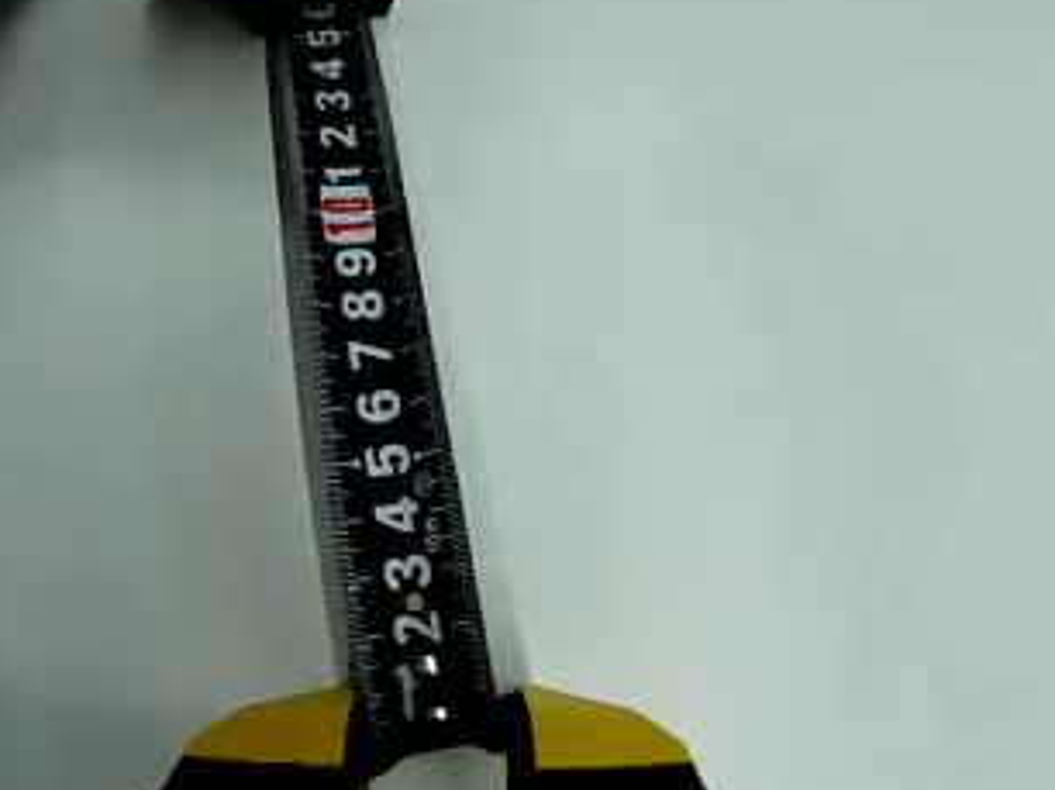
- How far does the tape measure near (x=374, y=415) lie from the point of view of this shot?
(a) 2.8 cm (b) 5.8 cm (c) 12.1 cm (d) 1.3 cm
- c
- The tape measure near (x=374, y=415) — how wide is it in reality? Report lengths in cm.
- 2.4 cm.
